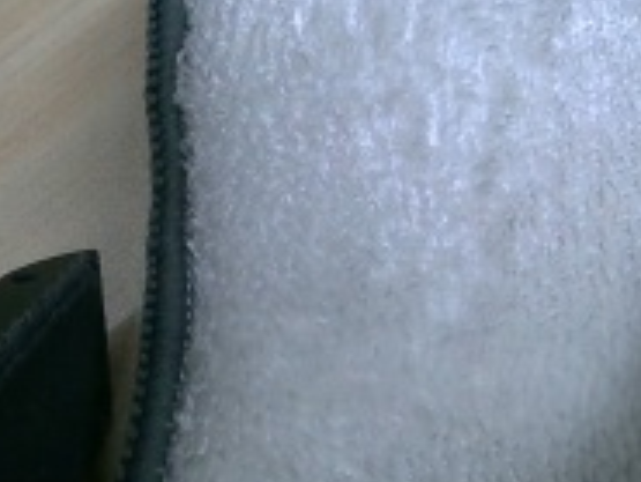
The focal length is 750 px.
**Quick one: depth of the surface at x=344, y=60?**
10.1 cm

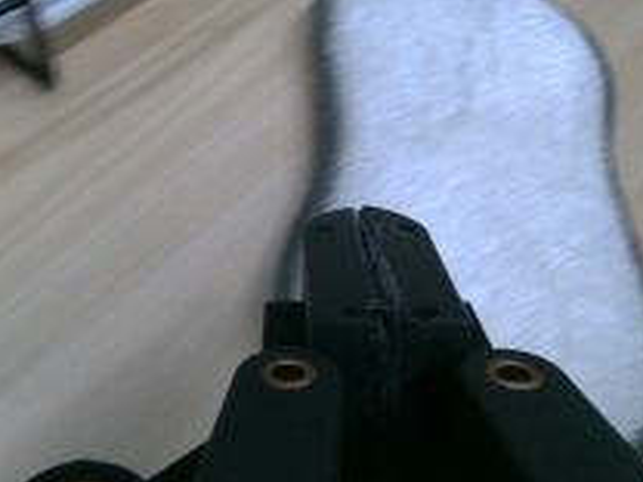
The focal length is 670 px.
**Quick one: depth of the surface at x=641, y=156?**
21.6 cm

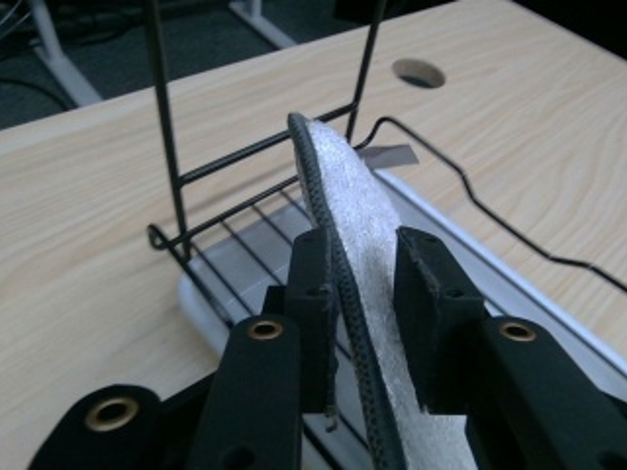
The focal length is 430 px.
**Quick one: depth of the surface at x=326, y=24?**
190.3 cm

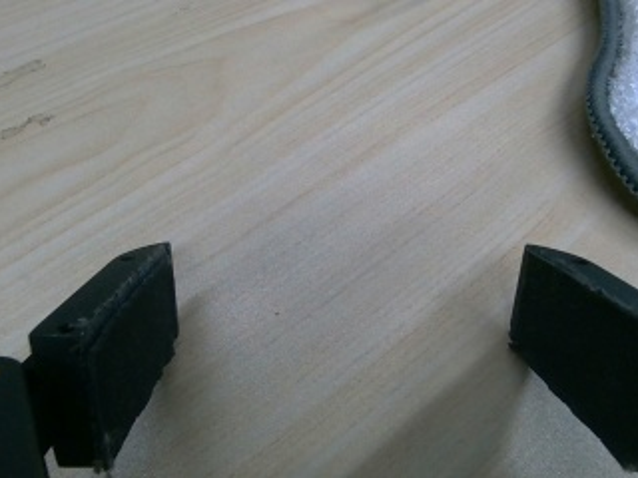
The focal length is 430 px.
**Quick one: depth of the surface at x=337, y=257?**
11.4 cm

